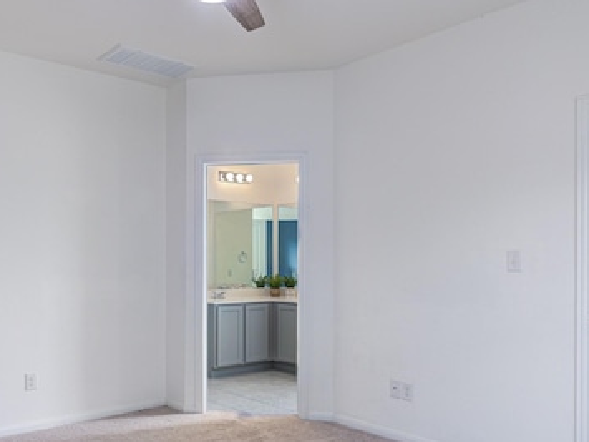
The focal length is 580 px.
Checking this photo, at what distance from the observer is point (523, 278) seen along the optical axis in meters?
3.37

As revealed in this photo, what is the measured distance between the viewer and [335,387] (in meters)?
4.29

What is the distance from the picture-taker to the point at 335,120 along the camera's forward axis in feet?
14.4

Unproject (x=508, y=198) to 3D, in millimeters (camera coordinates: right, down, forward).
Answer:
(1191, -120, 3446)

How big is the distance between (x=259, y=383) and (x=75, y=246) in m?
2.41

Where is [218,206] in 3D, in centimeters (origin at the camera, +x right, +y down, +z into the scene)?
(-86, -15, 650)

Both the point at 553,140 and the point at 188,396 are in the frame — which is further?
the point at 188,396

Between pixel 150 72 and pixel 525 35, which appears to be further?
pixel 150 72

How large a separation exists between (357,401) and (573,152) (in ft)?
6.97

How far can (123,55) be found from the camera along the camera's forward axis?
397 cm

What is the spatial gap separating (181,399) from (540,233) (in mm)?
2828

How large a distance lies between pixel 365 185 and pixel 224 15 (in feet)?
4.99

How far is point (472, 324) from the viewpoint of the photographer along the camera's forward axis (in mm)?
3572

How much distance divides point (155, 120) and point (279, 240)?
253 cm

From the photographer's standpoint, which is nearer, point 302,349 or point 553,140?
point 553,140

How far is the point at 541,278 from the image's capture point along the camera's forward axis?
3.29 metres

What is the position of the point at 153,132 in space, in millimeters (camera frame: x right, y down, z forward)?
(-1153, -720, 4699)

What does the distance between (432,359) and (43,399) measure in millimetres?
2667

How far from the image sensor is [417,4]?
11.1 ft

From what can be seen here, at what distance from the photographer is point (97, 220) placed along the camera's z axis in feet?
14.1

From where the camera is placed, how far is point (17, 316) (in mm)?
3827
